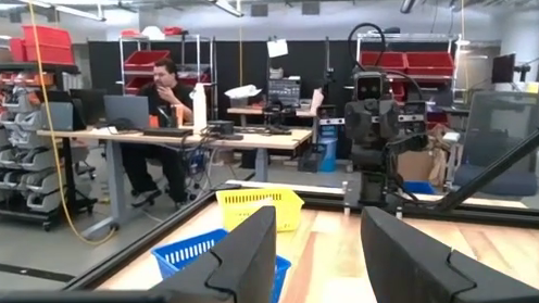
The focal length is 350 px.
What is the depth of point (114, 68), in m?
4.612
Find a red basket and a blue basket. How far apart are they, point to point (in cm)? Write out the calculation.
Red basket: at (427, 63), depth: about 395.7 cm
Blue basket: at (178, 253), depth: about 47.6 cm
Offset across the image: about 212.9 cm
Depth offset = 395.7 - 47.6 = 348.1 cm
Straight-line distance = sqrt(offset across the image^2 + depth offset^2) = sqrt(212.9^2 + 348.1^2) = 408.0 cm
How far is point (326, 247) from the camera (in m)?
0.601
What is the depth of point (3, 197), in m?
2.793
